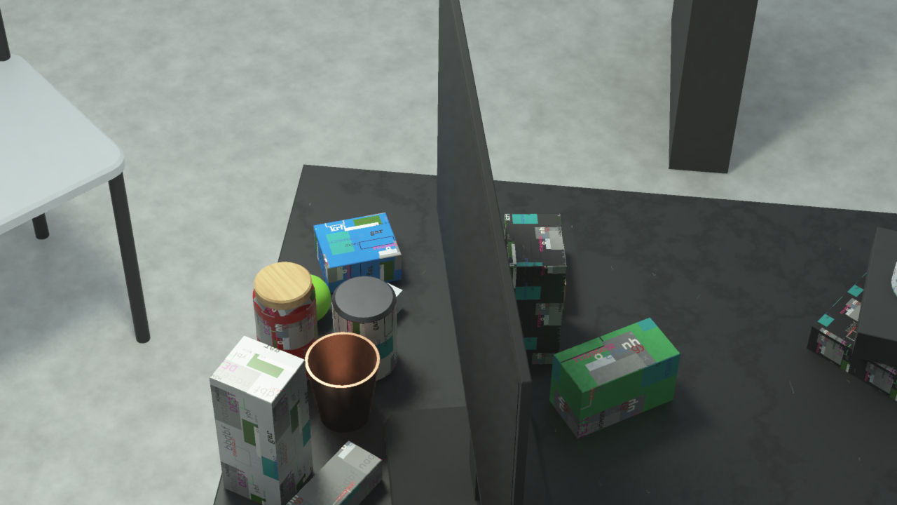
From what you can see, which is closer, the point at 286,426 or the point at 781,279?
the point at 286,426

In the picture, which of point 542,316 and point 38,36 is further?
point 38,36

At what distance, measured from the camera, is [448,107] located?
167.3 centimetres

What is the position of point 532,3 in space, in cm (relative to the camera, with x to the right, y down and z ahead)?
(20.7, -60.9, 397.8)

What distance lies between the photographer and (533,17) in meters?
3.936

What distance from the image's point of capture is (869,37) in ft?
12.784

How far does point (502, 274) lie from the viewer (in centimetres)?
130.8

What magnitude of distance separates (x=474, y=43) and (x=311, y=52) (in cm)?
38.6

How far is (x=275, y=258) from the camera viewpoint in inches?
130.94

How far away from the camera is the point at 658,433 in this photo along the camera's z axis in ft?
6.106

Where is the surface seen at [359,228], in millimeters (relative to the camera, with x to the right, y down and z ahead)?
(-112, -30, 2036)

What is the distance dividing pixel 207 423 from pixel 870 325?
1.488 metres

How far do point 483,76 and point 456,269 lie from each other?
6.922 ft

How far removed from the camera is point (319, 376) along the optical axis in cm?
185.4

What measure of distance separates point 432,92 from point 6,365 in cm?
117.1

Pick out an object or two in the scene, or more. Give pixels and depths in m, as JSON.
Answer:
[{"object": "box", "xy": [357, 250], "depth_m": 2.007}]

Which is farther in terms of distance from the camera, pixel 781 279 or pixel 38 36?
pixel 38 36

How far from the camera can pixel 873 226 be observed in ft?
6.940
